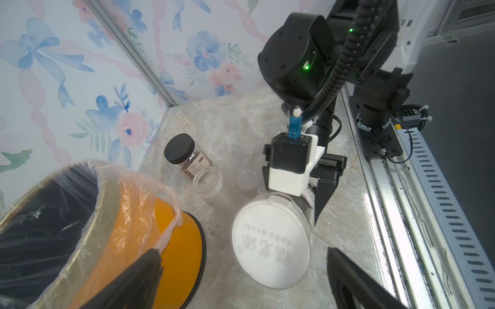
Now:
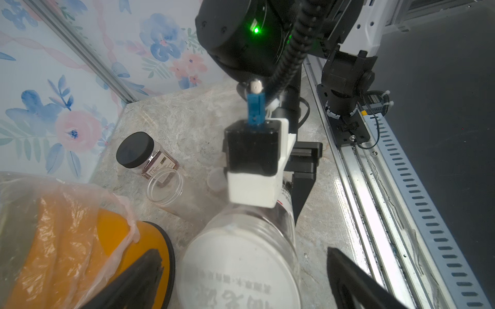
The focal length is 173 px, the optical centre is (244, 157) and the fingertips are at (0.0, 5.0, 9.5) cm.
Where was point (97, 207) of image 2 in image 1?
[155, 193]
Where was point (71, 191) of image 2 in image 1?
[139, 178]
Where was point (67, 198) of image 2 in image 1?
[137, 183]
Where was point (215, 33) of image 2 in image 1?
[276, 68]
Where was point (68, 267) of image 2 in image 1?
[138, 235]
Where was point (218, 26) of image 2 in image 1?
[279, 63]
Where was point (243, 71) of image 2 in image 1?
[289, 95]
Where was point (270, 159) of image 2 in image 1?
[301, 162]
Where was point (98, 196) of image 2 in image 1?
[155, 184]
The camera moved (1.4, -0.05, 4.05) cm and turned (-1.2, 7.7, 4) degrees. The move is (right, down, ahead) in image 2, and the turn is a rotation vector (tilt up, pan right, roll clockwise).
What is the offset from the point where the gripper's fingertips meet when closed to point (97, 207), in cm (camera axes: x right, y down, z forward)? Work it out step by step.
Match in image 1: (155, 193)
Lens distortion: small
Without the rotation = (155, 193) rotated by (1.2, -7.7, -4) degrees = (127, 199)
Shift in x = 127 - 97 = 30 px
Pixels from centre = 127 - 244 = -117 px
Depth = (focal length * move right - pixels from centre * move ahead) / shift = (173 * 1.4 - (-117) * 4.05) / 30 = (242.2 - (-473.85)) / 30 = 716.05 / 30 = 23.9 cm
Right of the camera ≈ -20.3 cm
Down from the camera ≈ 6.5 cm
Offset = (right, down, depth) - fingertips = (-20.3, 6.5, 23.9) - (0.0, 5.0, 9.5) = (-20.3, 1.5, 14.4) cm
Would closing now pinch that exact spot? no
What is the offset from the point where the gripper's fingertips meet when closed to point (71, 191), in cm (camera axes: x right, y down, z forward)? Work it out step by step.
Match in image 1: (139, 178)
Lens distortion: small
Without the rotation = (139, 178) rotated by (1.2, -7.7, -4) degrees = (106, 185)
Shift in x = 106 - 71 = 35 px
Pixels from centre = 106 - 244 = -138 px
Depth = (focal length * move right - pixels from centre * move ahead) / shift = (173 * 1.4 - (-138) * 4.05) / 35 = (242.2 - (-558.9)) / 35 = 801.1 / 35 = 22.9 cm
Right of the camera ≈ -23.0 cm
Down from the camera ≈ 4.2 cm
Offset = (right, down, depth) - fingertips = (-23.0, 4.2, 22.9) - (0.0, 5.0, 9.5) = (-23.0, -0.8, 13.4) cm
Would closing now pinch that exact spot? no
